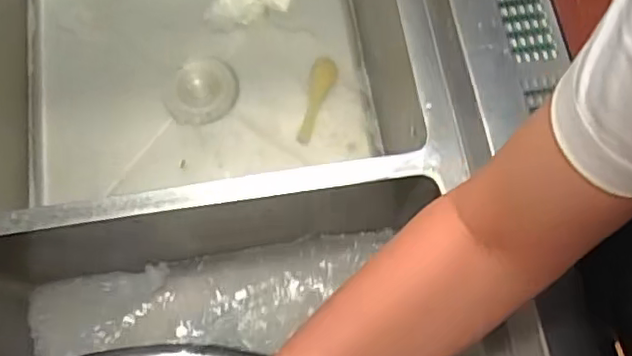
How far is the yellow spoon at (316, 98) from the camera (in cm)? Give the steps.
Edge pixels: (330, 58), (299, 142)
Actual span across the line of sight ≈ 13.2 cm
Span in the image = √((330 - 299)² + (142 - 58)²) = 90 px
Focal length ≈ 620 px
Depth = focal length × actual span / span in the image = 620 × 13.2 / 90 = 90.9 cm
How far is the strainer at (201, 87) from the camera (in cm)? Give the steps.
Edge pixels: (163, 91), (239, 91)
Actual span across the line of sight ≈ 11.3 cm
Span in the image = 239 - 163 = 76 px
Depth = focal length × actual span / span in the image = 620 × 11.3 / 76 = 92.2 cm
